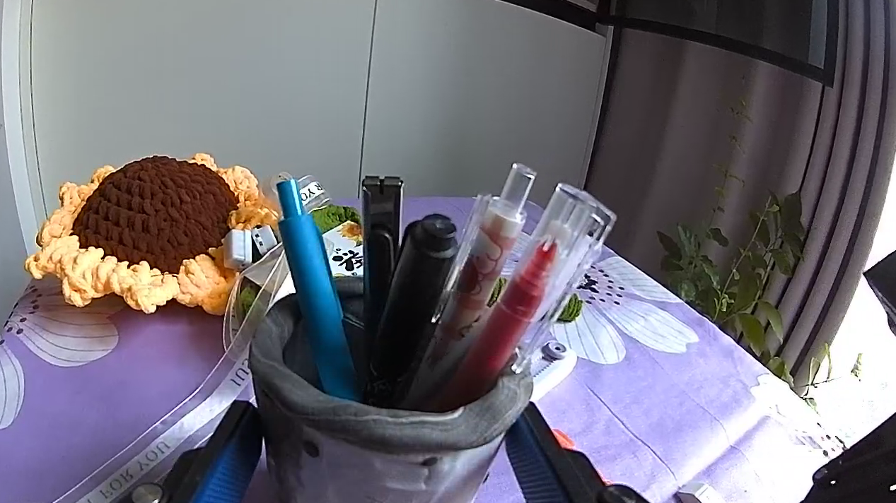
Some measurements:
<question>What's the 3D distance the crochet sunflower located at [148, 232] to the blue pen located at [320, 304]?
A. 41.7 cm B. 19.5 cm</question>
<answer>B</answer>
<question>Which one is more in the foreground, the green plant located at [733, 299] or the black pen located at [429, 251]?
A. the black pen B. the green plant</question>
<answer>A</answer>
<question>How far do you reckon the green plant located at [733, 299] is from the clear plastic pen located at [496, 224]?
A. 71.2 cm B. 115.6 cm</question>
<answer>A</answer>
